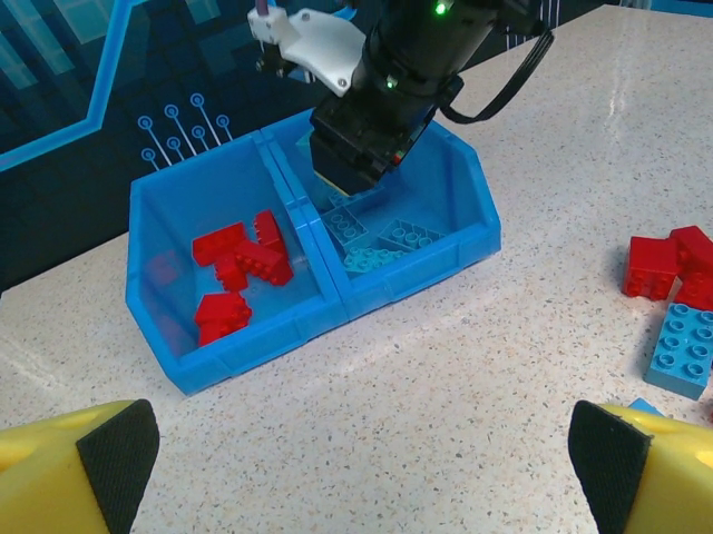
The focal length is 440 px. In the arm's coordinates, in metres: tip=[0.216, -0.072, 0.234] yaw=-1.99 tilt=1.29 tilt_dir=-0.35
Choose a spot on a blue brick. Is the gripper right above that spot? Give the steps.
Blue brick: at (680, 369)
Going straight down, the gripper lands: below the image
Gap right in the image ≈ 0.171 m
Gap up in the image ≈ 0.121 m
Image right, in the arm's axes = (cos(yaw), sin(yaw)) = (cos(-1.99), sin(-1.99)) = (-0.407, -0.913)
Image up, in the arm's axes = (-sin(yaw), cos(yaw)) = (0.913, -0.407)
Move = gap right × image right + gap up × image up = 0.171 × (-0.407, -0.913) + 0.121 × (0.913, -0.407) = (0.041, -0.205) m
Target = tip + move = (0.216, -0.072) + (0.041, -0.205) = (0.257, -0.277) m
Length of the move = √(0.041² + (-0.205)²) = 0.209 m
Lined up (within 0.02 m)? 0.209 ≥ 0.02, so no
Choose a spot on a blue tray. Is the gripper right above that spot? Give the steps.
Blue tray: at (431, 214)
Going straight down, the gripper lands: below the image
Gap right in the image ≈ 0.028 m
Gap up in the image ≈ 0.345 m
Image right, in the arm's axes = (cos(yaw), sin(yaw)) = (cos(-1.99), sin(-1.99)) = (-0.407, -0.913)
Image up, in the arm's axes = (-sin(yaw), cos(yaw)) = (0.913, -0.407)
Move = gap right × image right + gap up × image up = 0.028 × (-0.407, -0.913) + 0.345 × (0.913, -0.407) = (0.304, -0.166) m
Target = tip + move = (0.216, -0.072) + (0.304, -0.166) = (0.520, -0.238) m
Length of the move = √(0.304² + (-0.166)²) = 0.346 m
Lined up (within 0.02 m)? 0.346 ≥ 0.02, so no
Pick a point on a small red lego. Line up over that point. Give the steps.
Small red lego: at (269, 233)
Going straight down, the gripper lands: below the image
Gap right in the image ≈ -0.150 m
Gap up in the image ≈ 0.327 m
Image right, in the arm's axes = (cos(yaw), sin(yaw)) = (cos(-1.99), sin(-1.99)) = (-0.407, -0.913)
Image up, in the arm's axes = (-sin(yaw), cos(yaw)) = (0.913, -0.407)
Move = gap right × image right + gap up × image up = -0.150 × (-0.407, -0.913) + 0.327 × (0.913, -0.407) = (0.360, 0.004) m
Target = tip + move = (0.216, -0.072) + (0.360, 0.004) = (0.576, -0.068) m
Length of the move = √(0.360² + 0.004²) = 0.360 m
Already lined up (within 0.02 m)? 0.360 ≥ 0.02, so no
